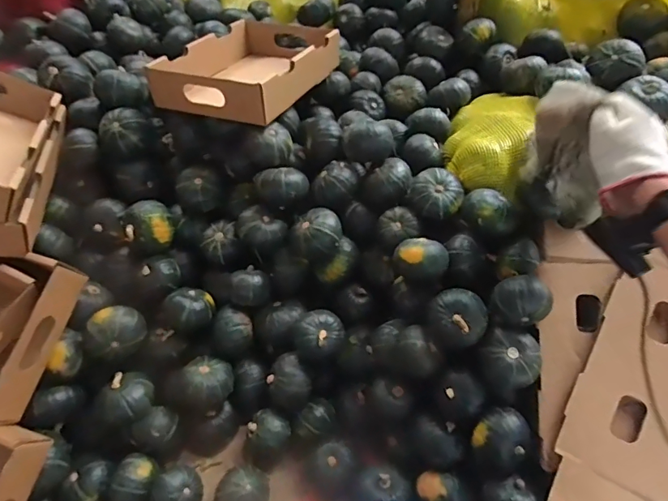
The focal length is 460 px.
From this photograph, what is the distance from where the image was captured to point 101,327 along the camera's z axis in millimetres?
692

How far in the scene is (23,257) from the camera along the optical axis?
650 millimetres

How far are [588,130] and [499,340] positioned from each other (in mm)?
291

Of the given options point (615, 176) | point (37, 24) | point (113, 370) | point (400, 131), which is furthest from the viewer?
point (37, 24)

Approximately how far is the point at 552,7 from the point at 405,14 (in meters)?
0.319

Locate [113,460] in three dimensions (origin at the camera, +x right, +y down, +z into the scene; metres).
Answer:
(-0.335, 0.321, 0.718)

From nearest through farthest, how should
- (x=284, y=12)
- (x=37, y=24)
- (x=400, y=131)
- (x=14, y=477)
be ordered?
(x=14, y=477) < (x=400, y=131) < (x=37, y=24) < (x=284, y=12)

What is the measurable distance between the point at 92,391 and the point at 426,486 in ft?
1.719

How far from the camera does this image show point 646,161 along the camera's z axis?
0.453 meters

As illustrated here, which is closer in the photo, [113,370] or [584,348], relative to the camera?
[584,348]

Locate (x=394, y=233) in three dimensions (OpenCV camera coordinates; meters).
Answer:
(0.095, -0.028, 0.711)

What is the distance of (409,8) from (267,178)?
612mm

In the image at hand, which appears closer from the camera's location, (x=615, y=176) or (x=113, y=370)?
(x=615, y=176)

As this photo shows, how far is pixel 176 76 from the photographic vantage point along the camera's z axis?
2.422 ft

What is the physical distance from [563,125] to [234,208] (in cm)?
52.5

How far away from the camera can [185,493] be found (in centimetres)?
66.9

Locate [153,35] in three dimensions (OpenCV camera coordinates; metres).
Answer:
(-0.401, -0.482, 1.039)

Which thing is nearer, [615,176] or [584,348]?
[615,176]

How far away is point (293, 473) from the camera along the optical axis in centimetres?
75.3

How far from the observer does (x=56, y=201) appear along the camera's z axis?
771 mm

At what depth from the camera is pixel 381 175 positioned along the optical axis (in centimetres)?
72.5

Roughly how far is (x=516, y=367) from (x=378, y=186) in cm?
33.7

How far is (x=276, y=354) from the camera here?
0.812m
